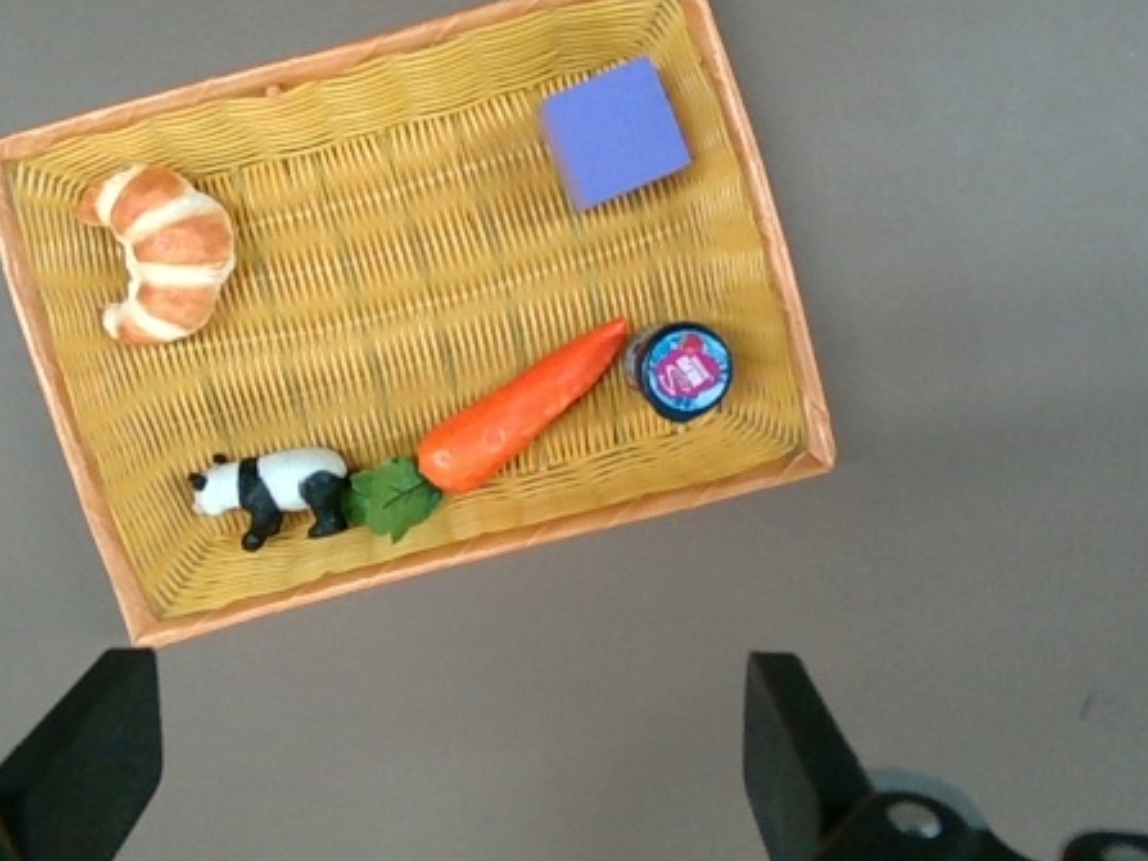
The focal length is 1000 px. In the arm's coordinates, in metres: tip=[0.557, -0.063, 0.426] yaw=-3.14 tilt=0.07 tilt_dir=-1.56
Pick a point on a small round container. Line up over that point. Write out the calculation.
Small round container: pixel (679, 363)
Where the gripper would land: (497, 432)
Offset right in the picture ≈ 0.093 m
Offset up in the picture ≈ 0.040 m
Picture right, in the arm's axes = (cos(yaw), sin(yaw)) = (cos(-3.14), sin(-3.14)) = (-1.000, -0.002)
Picture up, in the arm's axes = (-sin(yaw), cos(yaw)) = (0.002, -1.000)
Move = offset right * picture right + offset up * picture up = 0.093 * (-1.000, -0.002) + 0.040 * (0.002, -1.000) = (-0.093, -0.040) m
Target = tip + move = (0.557, -0.063) + (-0.093, -0.040) = (0.464, -0.103) m
Length of the move = sqrt((-0.093)^2 + (-0.040)^2) = 0.101 m
Lined up before the move (within 0.02 m)? 0.101 >= 0.02, so no
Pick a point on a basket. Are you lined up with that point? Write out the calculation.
Basket: pixel (417, 258)
Where the gripper would land: (497, 432)
Offset right in the picture ≈ -0.046 m
Offset up in the picture ≈ 0.099 m
Picture right, in the arm's axes = (cos(yaw), sin(yaw)) = (cos(-3.14), sin(-3.14)) = (-1.000, -0.002)
Picture up, in the arm's axes = (-sin(yaw), cos(yaw)) = (0.002, -1.000)
Move = offset right * picture right + offset up * picture up = -0.046 * (-1.000, -0.002) + 0.099 * (0.002, -1.000) = (0.046, -0.099) m
Target = tip + move = (0.557, -0.063) + (0.046, -0.099) = (0.603, -0.162) m
Length of the move = sqrt(0.046^2 + (-0.099)^2) = 0.109 m
Lined up (within 0.02 m)? 0.109 >= 0.02, so no
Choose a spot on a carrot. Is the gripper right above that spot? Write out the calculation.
Carrot: pixel (468, 445)
Where the gripper would land: (497, 432)
Offset right in the picture ≈ -0.016 m
Offset up in the picture ≈ -0.007 m
Picture right, in the arm's axes = (cos(yaw), sin(yaw)) = (cos(-3.14), sin(-3.14)) = (-1.000, -0.002)
Picture up, in the arm's axes = (-sin(yaw), cos(yaw)) = (0.002, -1.000)
Move = offset right * picture right + offset up * picture up = -0.016 * (-1.000, -0.002) + (-0.007) * (0.002, -1.000) = (0.016, 0.007) m
Target = tip + move = (0.557, -0.063) + (0.016, 0.007) = (0.573, -0.056) m
Length of the move = sqrt(0.016^2 + 0.007^2) = 0.017 m
Lined up (within 0.02 m)? 0.017 < 0.02, so yes
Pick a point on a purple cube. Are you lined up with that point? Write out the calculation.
Purple cube: pixel (612, 124)
Where the gripper would land: (497, 432)
Offset right in the picture ≈ 0.063 m
Offset up in the picture ≈ 0.163 m
Picture right, in the arm's axes = (cos(yaw), sin(yaw)) = (cos(-3.14), sin(-3.14)) = (-1.000, -0.002)
Picture up, in the arm's axes = (-sin(yaw), cos(yaw)) = (0.002, -1.000)
Move = offset right * picture right + offset up * picture up = 0.063 * (-1.000, -0.002) + 0.163 * (0.002, -1.000) = (-0.063, -0.163) m
Target = tip + move = (0.557, -0.063) + (-0.063, -0.163) = (0.494, -0.226) m
Length of the move = sqrt((-0.063)^2 + (-0.163)^2) = 0.175 m
Lined up (within 0.02 m)? 0.175 >= 0.02, so no
